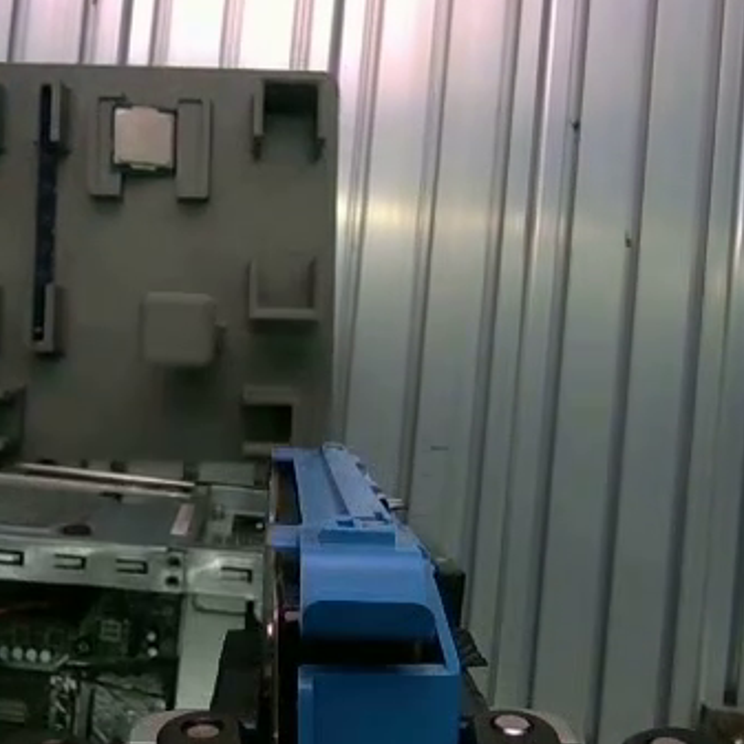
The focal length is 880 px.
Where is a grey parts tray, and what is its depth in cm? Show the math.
Location: (80, 266)
Edge pixels: (136, 463), (148, 66)
Apparent span = √((148 − 136)² + (463 − 66)²) = 397 px
Actual span ≈ 21.9 cm
Distance = focal length × actual span / apparent span = 880 × 21.9 / 397 = 48.5 cm
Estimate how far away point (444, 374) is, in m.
0.496
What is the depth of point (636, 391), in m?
0.500
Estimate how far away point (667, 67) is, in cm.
50.7
